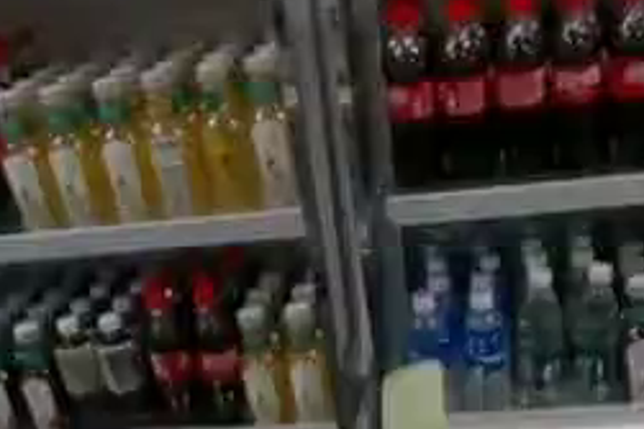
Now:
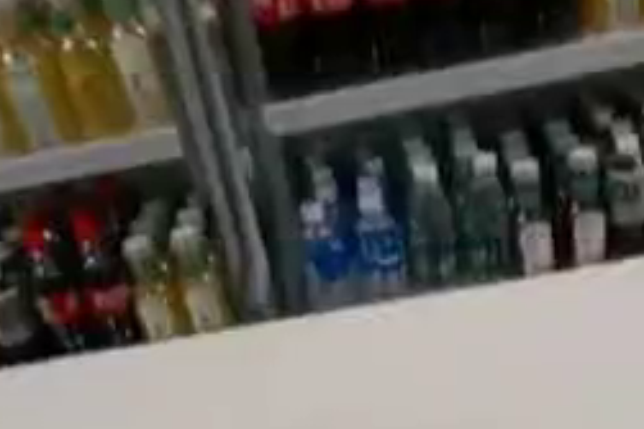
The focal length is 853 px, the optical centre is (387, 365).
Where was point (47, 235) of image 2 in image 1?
[168, 293]
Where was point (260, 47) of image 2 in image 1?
[391, 141]
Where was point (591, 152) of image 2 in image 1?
out of view
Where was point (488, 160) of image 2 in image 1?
[604, 271]
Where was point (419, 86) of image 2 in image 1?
[543, 193]
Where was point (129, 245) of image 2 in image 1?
[243, 313]
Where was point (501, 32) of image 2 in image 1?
[631, 148]
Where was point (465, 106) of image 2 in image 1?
[587, 216]
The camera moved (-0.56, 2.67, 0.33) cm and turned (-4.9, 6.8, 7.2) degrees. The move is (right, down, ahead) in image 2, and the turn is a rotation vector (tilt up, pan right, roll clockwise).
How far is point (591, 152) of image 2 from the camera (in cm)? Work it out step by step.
Match in image 1: out of view, so can't triangulate
Estimated depth ≈ 117.5 cm
